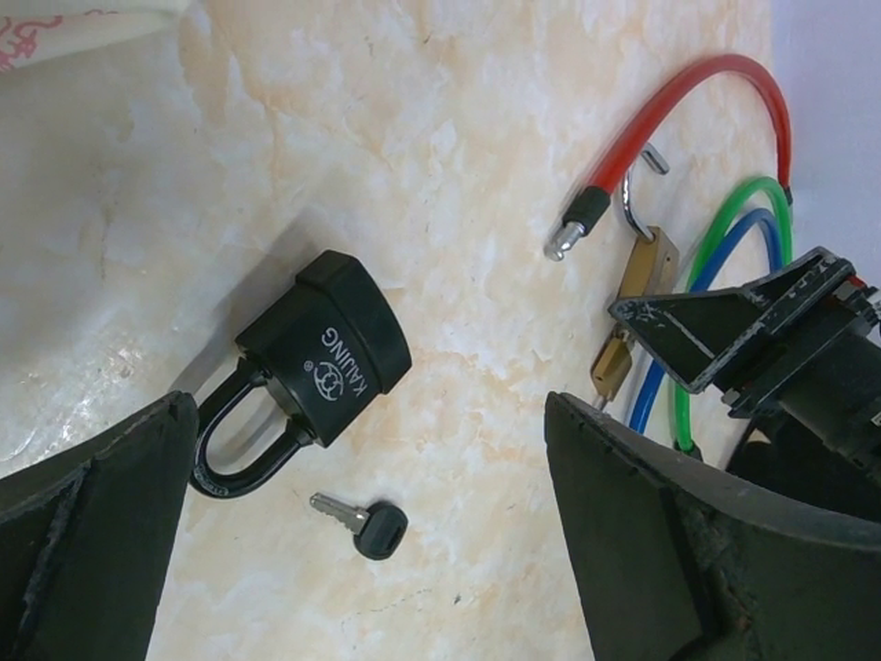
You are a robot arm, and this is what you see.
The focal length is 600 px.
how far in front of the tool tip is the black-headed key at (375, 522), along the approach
Around 1.0 in

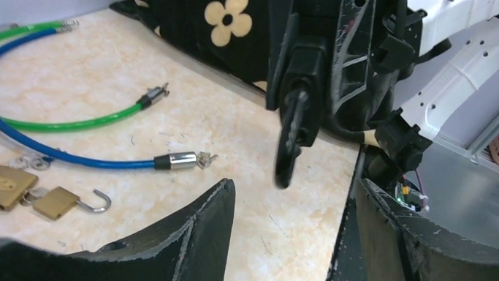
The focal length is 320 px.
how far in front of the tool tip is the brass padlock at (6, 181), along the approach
Around 5.0 in

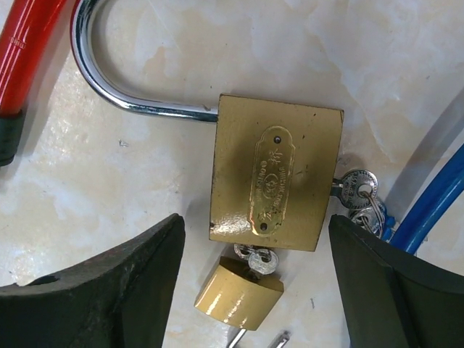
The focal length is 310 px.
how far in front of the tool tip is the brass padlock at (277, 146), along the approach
Around 0.4 in

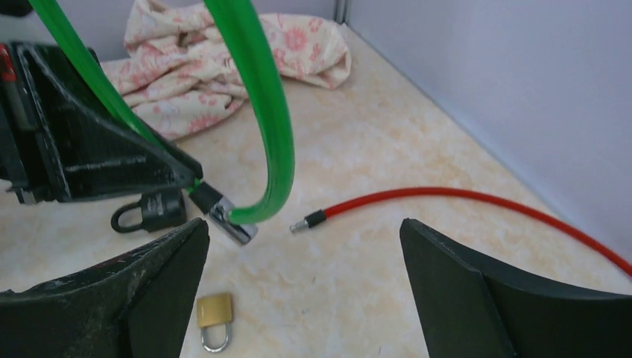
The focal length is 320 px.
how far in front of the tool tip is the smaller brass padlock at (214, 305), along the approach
Around 1.7 in

